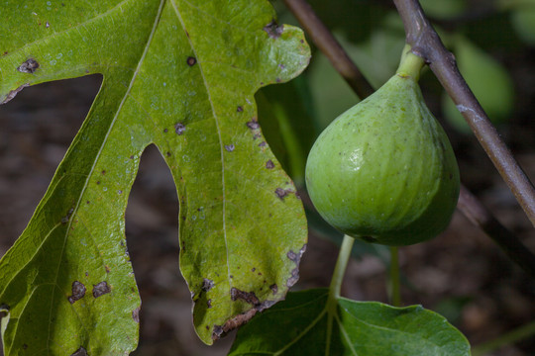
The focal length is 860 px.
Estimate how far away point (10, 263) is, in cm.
24.1
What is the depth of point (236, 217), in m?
0.250
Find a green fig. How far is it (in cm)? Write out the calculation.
Pixel: (386, 166)
Opposite edges: (374, 241), (404, 49)
Size in pixels = sqrt((404 - 374)^2 + (241 - 49)^2) = 194 px
Actual size ≈ 5.1 cm
Distance = focal length * actual size / size in pixels = 860 * 5.1 / 194 = 22.6 cm
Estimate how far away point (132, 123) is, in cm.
25.0
